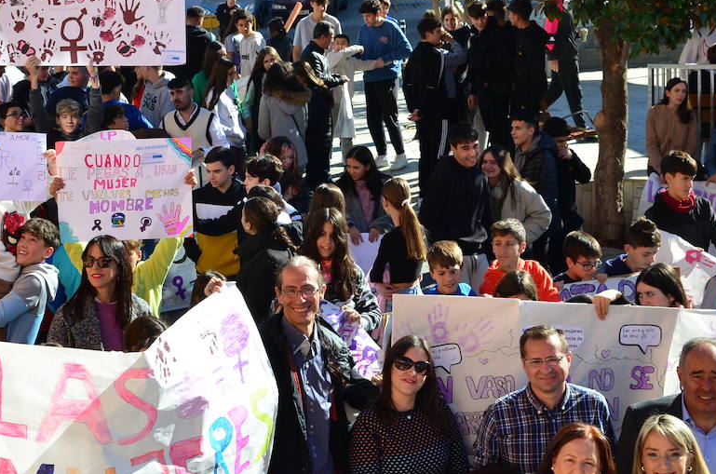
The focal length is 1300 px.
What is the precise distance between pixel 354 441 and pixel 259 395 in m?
0.48

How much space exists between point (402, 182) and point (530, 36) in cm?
492

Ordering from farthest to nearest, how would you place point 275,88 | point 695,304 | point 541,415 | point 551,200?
point 275,88 > point 551,200 > point 695,304 > point 541,415

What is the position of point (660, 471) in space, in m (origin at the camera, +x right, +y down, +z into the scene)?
(1.01, 0.78, 4.38)

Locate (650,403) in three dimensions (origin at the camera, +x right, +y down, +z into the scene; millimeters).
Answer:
(1128, 644, 5085)

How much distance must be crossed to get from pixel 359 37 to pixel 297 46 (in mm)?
786

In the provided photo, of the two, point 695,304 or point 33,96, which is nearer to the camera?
point 695,304

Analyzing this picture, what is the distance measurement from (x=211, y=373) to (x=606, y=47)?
24.1 feet

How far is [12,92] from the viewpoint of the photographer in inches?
474

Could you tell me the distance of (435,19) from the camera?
12.4 metres

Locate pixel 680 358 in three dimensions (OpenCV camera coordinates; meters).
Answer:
(1.28, 0.48, 5.26)

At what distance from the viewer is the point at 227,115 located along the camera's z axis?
37.9 feet

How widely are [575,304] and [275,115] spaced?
22.6ft

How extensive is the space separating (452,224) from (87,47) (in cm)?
346

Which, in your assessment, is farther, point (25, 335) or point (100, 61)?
point (100, 61)

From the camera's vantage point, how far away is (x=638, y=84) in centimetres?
2137

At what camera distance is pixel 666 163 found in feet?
27.7

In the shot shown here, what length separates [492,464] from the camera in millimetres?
4994

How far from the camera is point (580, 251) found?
23.6 ft

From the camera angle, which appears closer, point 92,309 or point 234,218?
point 92,309

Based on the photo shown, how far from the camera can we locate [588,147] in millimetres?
15568

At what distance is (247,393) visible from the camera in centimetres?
481

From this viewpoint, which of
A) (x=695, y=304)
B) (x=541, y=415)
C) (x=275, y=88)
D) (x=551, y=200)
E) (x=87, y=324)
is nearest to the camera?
(x=541, y=415)
